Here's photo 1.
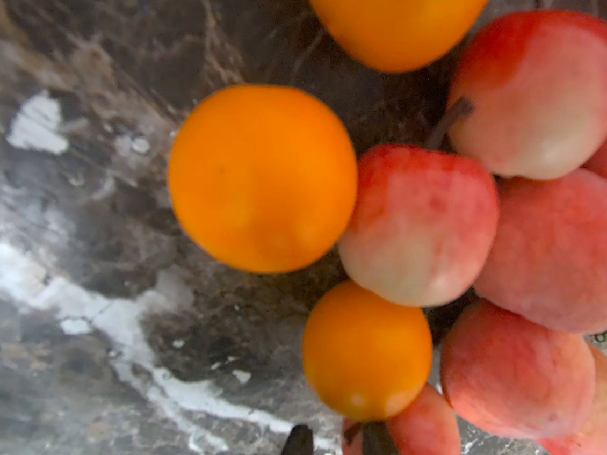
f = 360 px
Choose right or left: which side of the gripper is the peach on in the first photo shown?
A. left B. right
B
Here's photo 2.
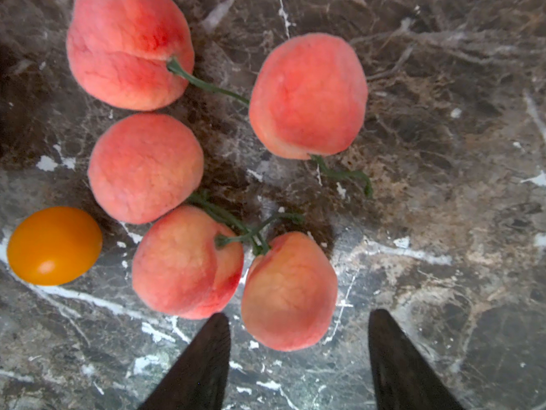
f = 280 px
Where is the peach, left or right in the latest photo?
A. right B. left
B
